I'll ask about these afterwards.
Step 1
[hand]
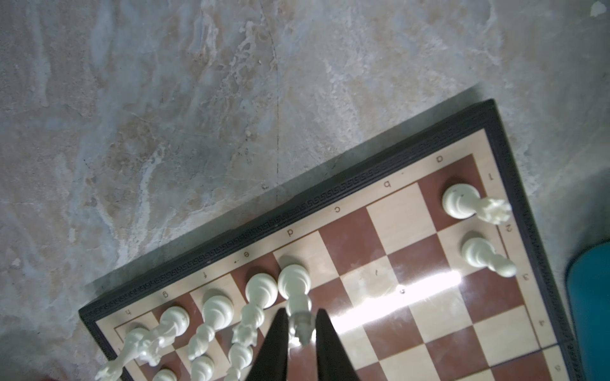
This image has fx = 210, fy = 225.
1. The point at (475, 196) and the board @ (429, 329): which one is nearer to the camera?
point at (475, 196)
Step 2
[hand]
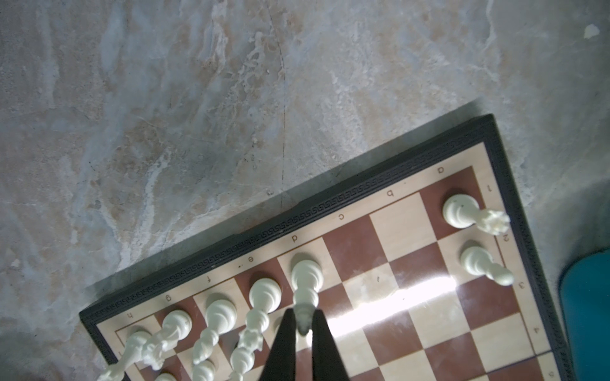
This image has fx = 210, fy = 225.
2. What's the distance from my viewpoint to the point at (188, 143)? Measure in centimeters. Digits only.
14.1
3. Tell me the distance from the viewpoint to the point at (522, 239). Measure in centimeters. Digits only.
12.7
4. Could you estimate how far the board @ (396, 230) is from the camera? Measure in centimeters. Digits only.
12.9
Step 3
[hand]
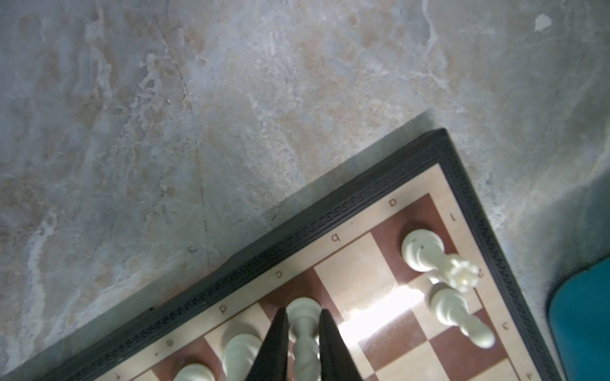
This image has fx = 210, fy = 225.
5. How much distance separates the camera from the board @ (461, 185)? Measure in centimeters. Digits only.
10.0
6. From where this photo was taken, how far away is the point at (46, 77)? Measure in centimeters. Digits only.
10.2
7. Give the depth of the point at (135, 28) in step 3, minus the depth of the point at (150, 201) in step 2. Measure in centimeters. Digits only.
-4.9
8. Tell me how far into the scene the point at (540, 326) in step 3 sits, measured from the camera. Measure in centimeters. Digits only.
12.6
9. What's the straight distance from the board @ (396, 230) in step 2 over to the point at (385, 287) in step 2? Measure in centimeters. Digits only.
3.5
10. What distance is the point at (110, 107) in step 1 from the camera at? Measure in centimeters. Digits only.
13.9
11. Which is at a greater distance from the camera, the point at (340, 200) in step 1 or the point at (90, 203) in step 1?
point at (90, 203) in step 1
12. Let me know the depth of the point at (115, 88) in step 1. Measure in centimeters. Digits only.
13.6
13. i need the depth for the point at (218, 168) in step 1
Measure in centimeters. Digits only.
14.1
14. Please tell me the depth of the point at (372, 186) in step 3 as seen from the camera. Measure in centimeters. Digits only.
9.9
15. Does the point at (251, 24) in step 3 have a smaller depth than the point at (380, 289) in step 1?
yes
